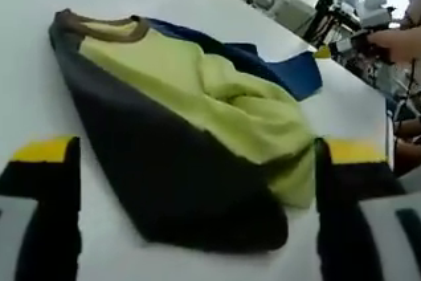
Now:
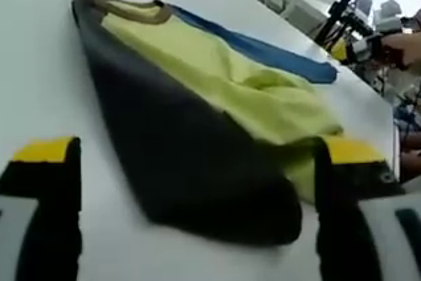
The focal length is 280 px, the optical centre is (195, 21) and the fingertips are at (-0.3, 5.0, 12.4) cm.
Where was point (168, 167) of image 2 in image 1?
[153, 185]
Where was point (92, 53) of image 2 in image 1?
[71, 81]
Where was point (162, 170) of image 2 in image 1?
[147, 188]
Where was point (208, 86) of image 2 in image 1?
[188, 105]
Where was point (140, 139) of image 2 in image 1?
[124, 160]
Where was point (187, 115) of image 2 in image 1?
[171, 133]
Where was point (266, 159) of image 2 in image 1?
[249, 174]
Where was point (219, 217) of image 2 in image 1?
[205, 230]
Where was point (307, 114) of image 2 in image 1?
[283, 131]
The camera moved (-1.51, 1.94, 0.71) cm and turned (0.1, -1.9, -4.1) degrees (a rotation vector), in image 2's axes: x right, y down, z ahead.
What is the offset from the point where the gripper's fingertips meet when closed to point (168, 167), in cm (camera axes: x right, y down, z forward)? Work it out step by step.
In image 1: (153, 185)
Lens distortion: too large to triangulate
Depth by eye ≈ 16.6 cm
Right of the camera ≈ -1.8 cm
Down from the camera ≈ 9.7 cm
Offset = (right, down, depth) - fingertips = (-1.8, 9.7, 16.6) - (-0.3, 5.0, 12.4) = (-1.5, 4.7, 4.2) cm
Is that point where the fingertips would close? no
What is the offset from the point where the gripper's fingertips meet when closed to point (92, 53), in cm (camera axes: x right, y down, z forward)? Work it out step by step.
In image 1: (71, 81)
Lens distortion: too large to triangulate
Depth by eye ≈ 22.2 cm
Right of the camera ≈ -8.7 cm
Down from the camera ≈ 2.7 cm
Offset = (right, down, depth) - fingertips = (-8.7, 2.7, 22.2) - (-0.3, 5.0, 12.4) = (-8.4, -2.3, 9.8) cm
Is that point where the fingertips would close? no
